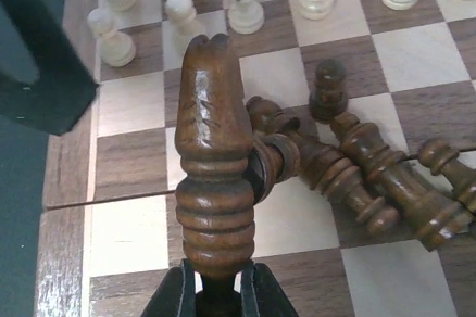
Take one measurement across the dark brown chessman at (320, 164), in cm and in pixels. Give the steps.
Real span: about 1.5 cm
Edges: (306, 181), (335, 148)
Apparent span = sqrt((335 - 306)^2 + (181 - 148)^2) = 44 px
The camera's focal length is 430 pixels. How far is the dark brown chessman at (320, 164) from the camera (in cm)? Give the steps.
Depth = focal length * real span / apparent span = 430 * 1.5 / 44 = 14.7 cm
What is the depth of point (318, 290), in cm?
14.2
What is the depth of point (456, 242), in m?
0.140
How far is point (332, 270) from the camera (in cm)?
14.4
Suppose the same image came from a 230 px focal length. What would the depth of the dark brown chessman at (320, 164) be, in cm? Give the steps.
Depth = focal length * real span / apparent span = 230 * 1.5 / 44 = 7.8 cm
